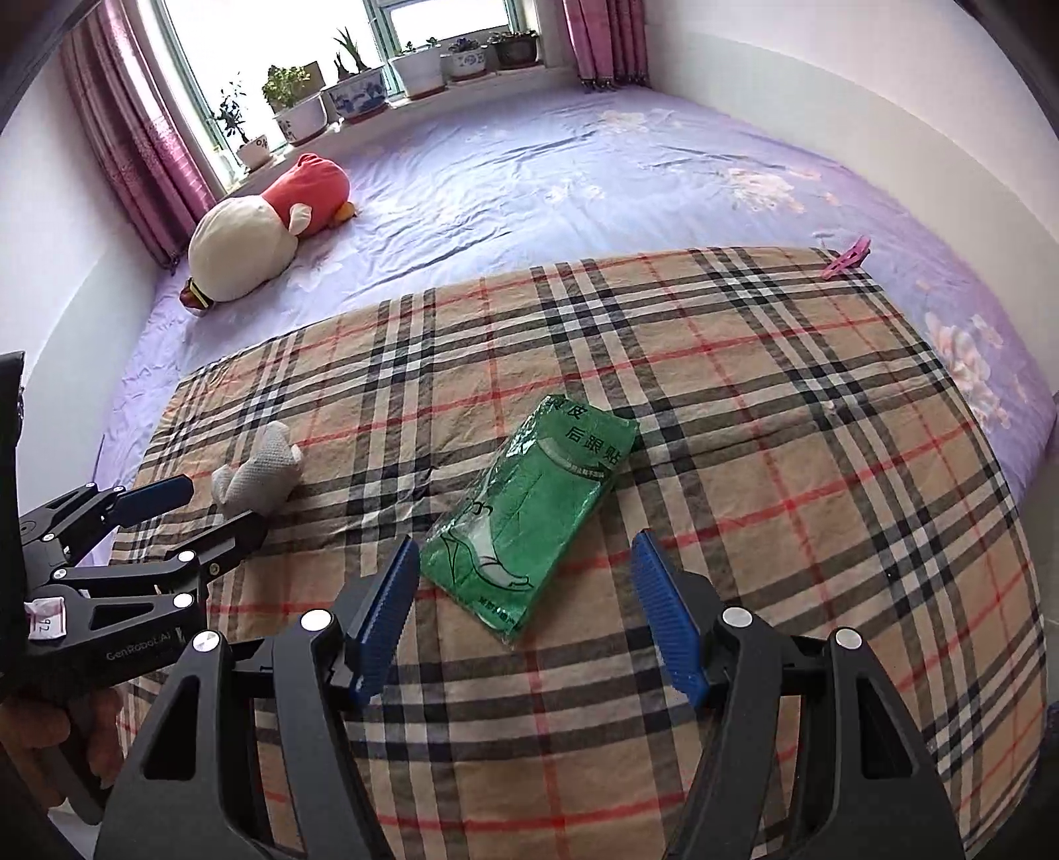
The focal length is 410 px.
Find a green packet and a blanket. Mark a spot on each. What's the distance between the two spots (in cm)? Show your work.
Green packet: pixel (494, 550), depth ≈ 13.3 cm
Blanket: pixel (811, 461), depth ≈ 13.5 cm
Difference in the image plane ≈ 12.8 cm
Depth difference = 13.5 - 13.3 = 0.2 cm
Distance = sqrt(difference in the image plane^2 + depth difference^2) = sqrt(12.8^2 + 0.2^2) = 12.8 cm
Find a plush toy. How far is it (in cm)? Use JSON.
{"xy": [244, 240], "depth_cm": 69.7}
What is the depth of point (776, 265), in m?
0.211
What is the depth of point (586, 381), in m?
0.180
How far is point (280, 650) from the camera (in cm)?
6.2
